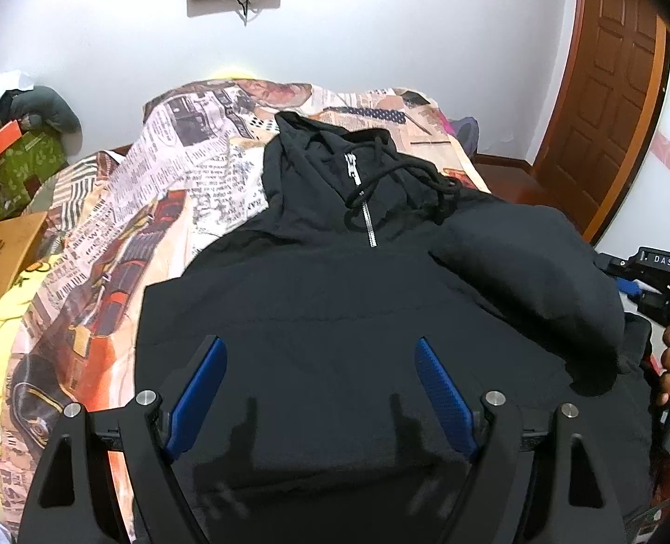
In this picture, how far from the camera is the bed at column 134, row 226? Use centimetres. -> ~36 cm.
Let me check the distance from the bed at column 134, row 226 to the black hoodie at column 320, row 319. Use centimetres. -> ~35 cm.
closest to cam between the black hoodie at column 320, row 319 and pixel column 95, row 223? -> The black hoodie at column 320, row 319.
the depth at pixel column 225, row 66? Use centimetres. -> ~98 cm.
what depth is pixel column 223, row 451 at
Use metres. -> ~0.15 m.
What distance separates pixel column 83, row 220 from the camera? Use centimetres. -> ~35 cm.
